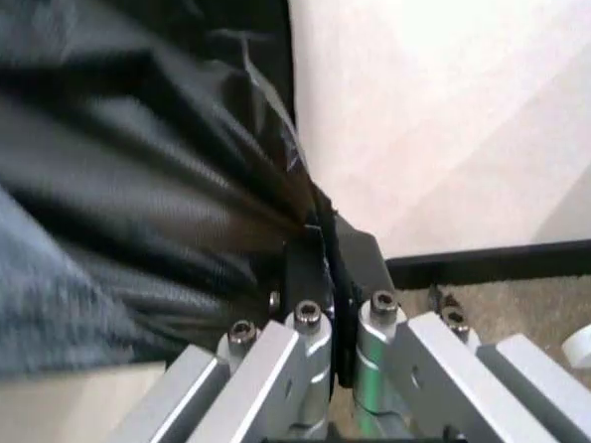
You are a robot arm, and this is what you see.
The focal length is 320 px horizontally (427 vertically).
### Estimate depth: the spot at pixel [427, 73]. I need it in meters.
Approximately 0.35 meters.

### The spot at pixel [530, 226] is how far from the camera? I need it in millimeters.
It's about 462 millimeters away.

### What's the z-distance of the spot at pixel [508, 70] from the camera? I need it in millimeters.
Approximately 351 millimeters.

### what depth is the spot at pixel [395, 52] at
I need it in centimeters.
Somewhere near 34 centimeters.

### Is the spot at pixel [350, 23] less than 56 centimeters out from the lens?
Yes

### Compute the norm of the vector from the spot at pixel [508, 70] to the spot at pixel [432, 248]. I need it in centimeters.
Approximately 20 centimeters.

